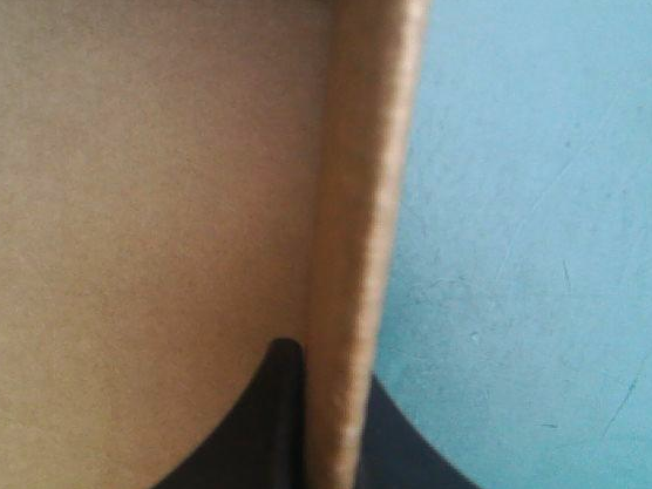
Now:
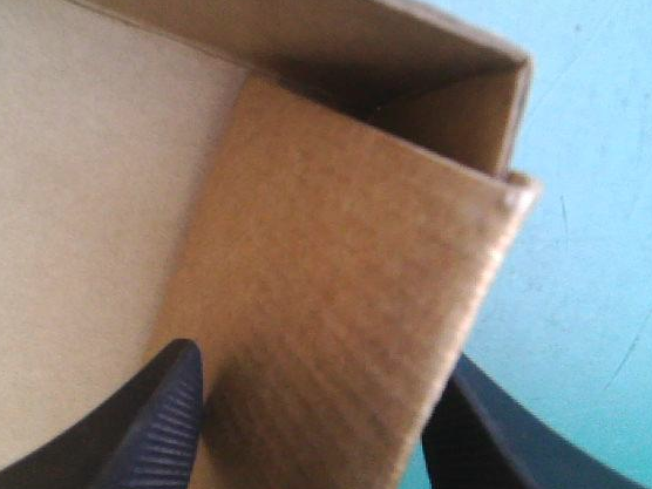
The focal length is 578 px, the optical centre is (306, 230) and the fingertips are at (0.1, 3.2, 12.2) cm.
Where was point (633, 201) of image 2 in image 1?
[622, 268]
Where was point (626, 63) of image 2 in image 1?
[607, 169]
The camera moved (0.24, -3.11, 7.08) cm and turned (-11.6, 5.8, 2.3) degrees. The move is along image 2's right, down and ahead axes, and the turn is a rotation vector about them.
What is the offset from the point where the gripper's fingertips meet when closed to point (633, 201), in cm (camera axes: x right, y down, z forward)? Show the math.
Same point in image 1: (622, 268)
Lens distortion: small
With the camera's turn undone = (622, 268) rotated by (11.6, -5.8, -2.3) degrees = (551, 140)
Parallax in x = 551 - 633 = -82 px
Pixels from centre = 551 - 306 = 245 px
Depth = (focal length * move right - pixels from centre * move ahead) / parallax = (578 * 0.24 - 245 * 7.08) / (-82) = (138.72 - 1734.6) / (-82) = -1595.88 / (-82) = 19.5 cm
Right of the camera ≈ 10.9 cm
Down from the camera ≈ -1.0 cm
From the fingertips = (right, down, depth) - fingertips = (10.9, -1.0, 19.5) - (0.1, 3.2, 12.2) = (10.8, -4.2, 7.3) cm
Between the fingers? no
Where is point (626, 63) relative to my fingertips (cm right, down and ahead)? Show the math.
Same point in image 1: (607, 169)
Lens distortion: small
With the camera's turn undone = (607, 169) rotated by (11.6, -5.8, -2.3) degrees = (542, 41)
Parallax in x = 542 - 626 = -84 px
Pixels from centre = 542 - 306 = 236 px
Depth = (focal length * move right - pixels from centre * move ahead) / parallax = (578 * 0.24 - 236 * 7.08) / (-84) = (138.72 - 1670.88) / (-84) = -1532.16 / (-84) = 18.2 cm
Right of the camera ≈ 9.9 cm
Down from the camera ≈ -5.2 cm
From the fingertips = (right, down, depth) - fingertips = (9.9, -5.2, 18.2) - (0.1, 3.2, 12.2) = (9.8, -8.4, 6.0) cm
Between the fingers? no
